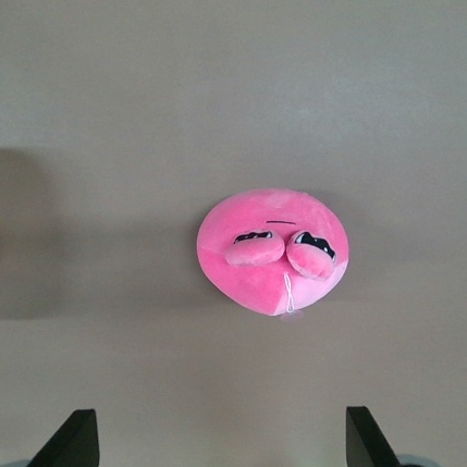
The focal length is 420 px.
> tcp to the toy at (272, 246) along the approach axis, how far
Around 267 millimeters forward.
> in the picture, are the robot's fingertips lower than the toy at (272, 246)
Yes.
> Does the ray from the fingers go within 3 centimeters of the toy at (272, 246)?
no
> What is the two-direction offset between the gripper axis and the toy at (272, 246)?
Move 36 millimeters right and 45 millimeters up.
